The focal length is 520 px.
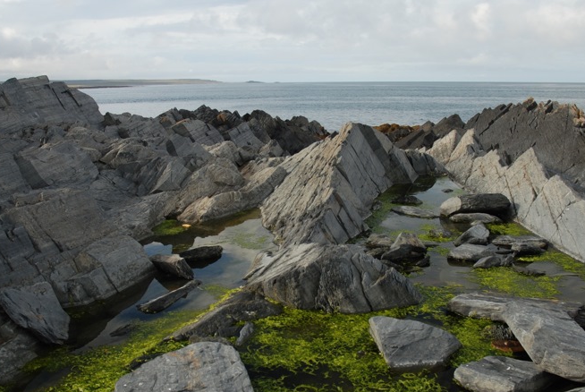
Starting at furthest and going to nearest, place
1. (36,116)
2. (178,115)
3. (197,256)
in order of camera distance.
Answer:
(178,115), (36,116), (197,256)

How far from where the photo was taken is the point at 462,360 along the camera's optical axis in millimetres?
9537

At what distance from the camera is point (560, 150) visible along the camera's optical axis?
23.7 m

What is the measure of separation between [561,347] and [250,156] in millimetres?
22593

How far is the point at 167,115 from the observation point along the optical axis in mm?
44977

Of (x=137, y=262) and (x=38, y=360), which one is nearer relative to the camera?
(x=38, y=360)

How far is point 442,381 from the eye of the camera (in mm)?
8934

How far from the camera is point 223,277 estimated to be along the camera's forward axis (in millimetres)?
14586

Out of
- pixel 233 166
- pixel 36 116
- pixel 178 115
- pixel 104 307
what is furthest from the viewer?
pixel 178 115

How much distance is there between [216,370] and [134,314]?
4627 millimetres

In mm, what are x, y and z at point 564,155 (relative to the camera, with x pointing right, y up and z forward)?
(12231, 1811, 23258)

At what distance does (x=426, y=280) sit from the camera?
1374 centimetres

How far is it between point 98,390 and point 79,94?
3350cm

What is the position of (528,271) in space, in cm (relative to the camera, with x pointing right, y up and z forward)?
(654, -210, 1419)

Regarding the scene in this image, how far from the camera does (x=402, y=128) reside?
45.9m

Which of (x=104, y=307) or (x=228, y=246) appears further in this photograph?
(x=228, y=246)

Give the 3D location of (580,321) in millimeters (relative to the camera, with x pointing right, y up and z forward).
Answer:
(6093, -2654, 10701)

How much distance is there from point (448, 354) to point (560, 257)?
25.3 feet

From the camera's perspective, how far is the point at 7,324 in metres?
10.6

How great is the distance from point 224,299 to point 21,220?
5.50m

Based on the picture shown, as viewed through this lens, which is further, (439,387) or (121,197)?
(121,197)

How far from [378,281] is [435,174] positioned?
62.9ft

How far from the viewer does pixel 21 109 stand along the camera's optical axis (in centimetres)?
3197
